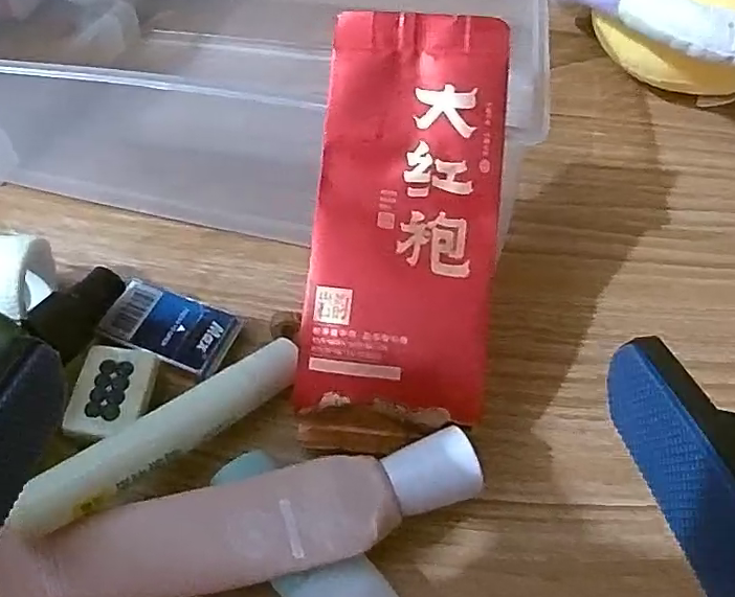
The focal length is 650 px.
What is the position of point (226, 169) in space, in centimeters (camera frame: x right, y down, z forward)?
(-5.1, -4.6, 22.7)

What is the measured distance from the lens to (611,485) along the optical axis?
190 mm

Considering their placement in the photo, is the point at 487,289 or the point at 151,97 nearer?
the point at 487,289

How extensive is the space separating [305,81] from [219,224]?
0.10 meters

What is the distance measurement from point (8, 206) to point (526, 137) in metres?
0.23

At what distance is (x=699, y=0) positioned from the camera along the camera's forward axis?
241mm

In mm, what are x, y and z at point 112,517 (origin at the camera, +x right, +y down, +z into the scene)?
(-67, 62, 160)

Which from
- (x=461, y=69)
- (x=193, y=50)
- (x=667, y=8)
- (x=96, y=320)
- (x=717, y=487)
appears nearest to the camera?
(x=717, y=487)

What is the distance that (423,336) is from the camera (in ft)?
0.59

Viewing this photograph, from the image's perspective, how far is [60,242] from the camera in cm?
25.6

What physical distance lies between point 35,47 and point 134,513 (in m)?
0.25

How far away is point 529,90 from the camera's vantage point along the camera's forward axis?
7.83 inches

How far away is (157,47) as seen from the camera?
350 mm

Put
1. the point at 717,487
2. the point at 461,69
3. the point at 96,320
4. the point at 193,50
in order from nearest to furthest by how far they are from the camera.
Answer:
1. the point at 717,487
2. the point at 461,69
3. the point at 96,320
4. the point at 193,50

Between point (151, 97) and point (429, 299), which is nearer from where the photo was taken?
point (429, 299)

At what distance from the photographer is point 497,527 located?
0.18 metres

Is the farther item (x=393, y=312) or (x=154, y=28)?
(x=154, y=28)

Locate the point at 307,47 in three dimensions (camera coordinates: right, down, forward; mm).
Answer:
(-33, -139, 341)

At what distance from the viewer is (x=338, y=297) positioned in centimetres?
17.9

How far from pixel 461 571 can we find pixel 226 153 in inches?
6.22

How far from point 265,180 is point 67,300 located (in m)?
0.08

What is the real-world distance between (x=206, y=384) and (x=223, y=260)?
71 mm

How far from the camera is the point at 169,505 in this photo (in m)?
0.16
